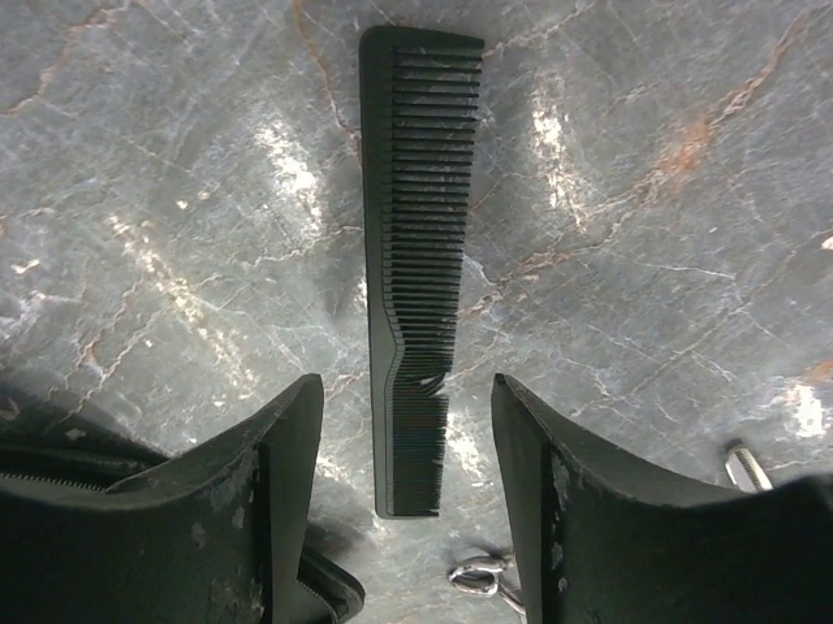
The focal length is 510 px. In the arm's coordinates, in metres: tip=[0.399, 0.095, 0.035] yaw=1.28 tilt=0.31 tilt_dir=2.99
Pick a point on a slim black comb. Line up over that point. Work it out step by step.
Slim black comb: pixel (417, 260)
Where the gripper would land: (410, 343)
Error right in the image ≈ 0.003 m
Error up in the image ≈ 0.030 m
Image right, in the arm's axes = (cos(yaw), sin(yaw)) = (cos(1.28), sin(1.28)) = (0.287, 0.958)
Image up, in the arm's axes = (-sin(yaw), cos(yaw)) = (-0.958, 0.287)
Move = error right × image right + error up × image up = 0.003 × (0.287, 0.958) + 0.030 × (-0.958, 0.287) = (-0.028, 0.011) m
New position = tip + move = (0.399, 0.095) + (-0.028, 0.011) = (0.371, 0.106) m
Length of the move = √((-0.028)² + 0.011²) = 0.030 m
Lined up before the move (within 0.02 m)? 0.030 ≥ 0.02, so no
